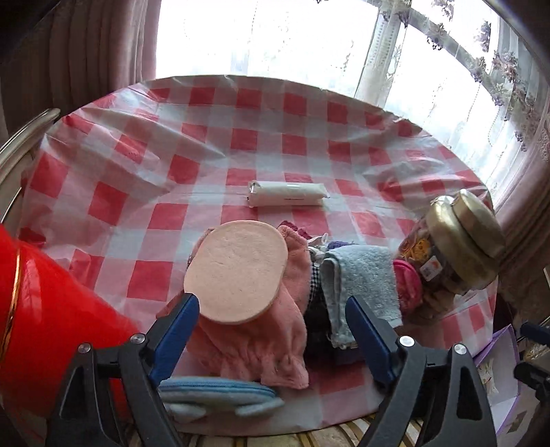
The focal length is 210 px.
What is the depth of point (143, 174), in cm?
28.8
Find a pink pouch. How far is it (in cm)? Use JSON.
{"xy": [407, 280], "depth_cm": 20.4}
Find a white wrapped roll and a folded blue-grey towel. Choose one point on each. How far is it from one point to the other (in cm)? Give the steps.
White wrapped roll: at (287, 194), depth ≈ 32.7 cm
Folded blue-grey towel: at (361, 279), depth ≈ 17.1 cm
Gap across the image ≈ 11.6 cm
Depth gap = 32.7 - 17.1 = 15.6 cm
Distance = √(gap across the image² + depth gap²) = √(11.6² + 15.6²) = 19.4 cm
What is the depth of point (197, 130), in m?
0.388
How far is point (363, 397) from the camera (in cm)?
16.9
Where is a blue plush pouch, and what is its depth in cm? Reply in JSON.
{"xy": [213, 397], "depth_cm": 11.0}
